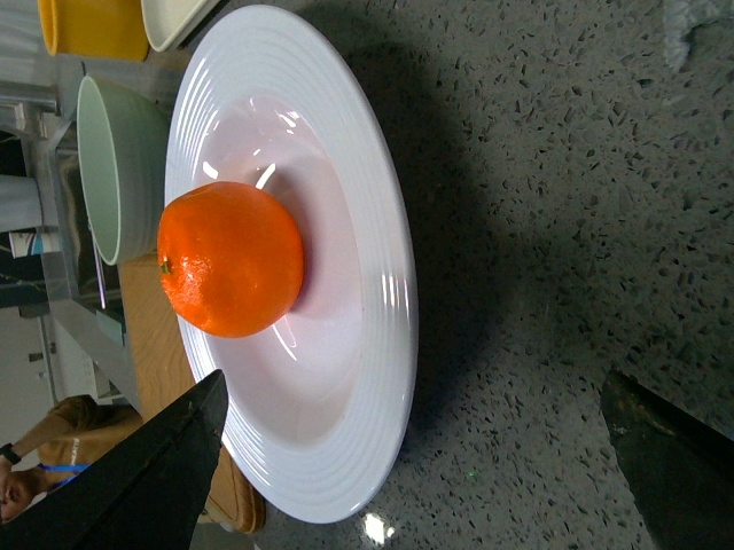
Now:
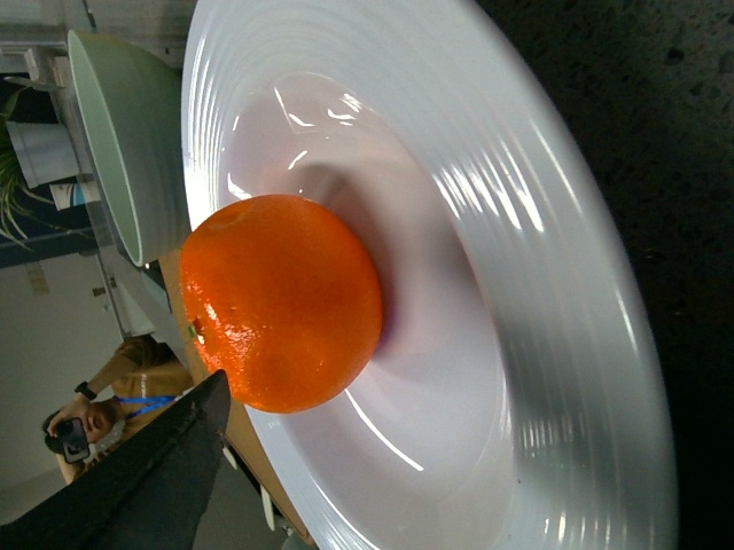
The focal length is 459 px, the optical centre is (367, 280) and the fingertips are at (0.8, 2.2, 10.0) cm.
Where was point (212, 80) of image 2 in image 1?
[200, 95]
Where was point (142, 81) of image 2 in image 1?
[140, 115]
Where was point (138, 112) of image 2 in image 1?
[133, 134]
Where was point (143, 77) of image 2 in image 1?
[141, 112]
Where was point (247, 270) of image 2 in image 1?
[209, 219]
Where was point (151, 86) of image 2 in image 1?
[146, 120]
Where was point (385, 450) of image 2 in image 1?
[289, 373]
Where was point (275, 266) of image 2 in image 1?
[230, 217]
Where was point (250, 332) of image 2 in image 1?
[207, 261]
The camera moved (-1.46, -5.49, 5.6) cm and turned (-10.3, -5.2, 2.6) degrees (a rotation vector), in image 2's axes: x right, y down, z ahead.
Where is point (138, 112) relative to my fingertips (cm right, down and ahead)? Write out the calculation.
Same point in image 1: (133, 134)
Lens distortion: small
With the camera's turn undone = (133, 134) rotated by (10.3, 5.2, -2.6) degrees = (160, 56)
Shift in y = 56 − 112 = -56 px
Pixels from centre = 56 − 280 = -224 px
Depth = (focal length × move down − pixels from centre × move ahead) / shift = (459 × (-5.49) − (-224) × 5.6) / (-56) = (-2519.91 − (-1254.4)) / (-56) = -1265.51 / (-56) = 22.6 cm
Right of the camera ≈ -11.4 cm
Down from the camera ≈ -8.4 cm
From the fingertips = (right, down, depth) − fingertips = (-11.4, -8.4, 22.6) − (0.8, 2.2, 10.0) = (-12.2, -10.6, 12.6) cm
Between the fingers? no
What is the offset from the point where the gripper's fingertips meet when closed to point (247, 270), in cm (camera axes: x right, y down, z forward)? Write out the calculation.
Same point in image 1: (209, 219)
Lens distortion: small
With the camera's turn undone = (209, 219) rotated by (10.3, 5.2, -2.6) degrees = (245, 141)
Shift in y = 141 − 270 = -129 px
Pixels from centre = 141 − 280 = -139 px
Depth = (focal length × move down − pixels from centre × move ahead) / shift = (459 × (-5.49) − (-139) × 5.6) / (-129) = (-2519.91 − (-778.4)) / (-129) = -1741.51 / (-129) = 13.5 cm
Right of the camera = (x − centre x) × depth / focal length = (247 − 367) × 13.5 / 459 = -3.5 cm
Down from the camera = (y − centre y) × depth / focal length = (270 − 280) × 13.5 / 459 = -0.3 cm
From the fingertips = (right, down, depth) − fingertips = (-3.5, -0.3, 13.5) − (0.8, 2.2, 10.0) = (-4.3, -2.5, 3.5) cm
Between the fingers? no
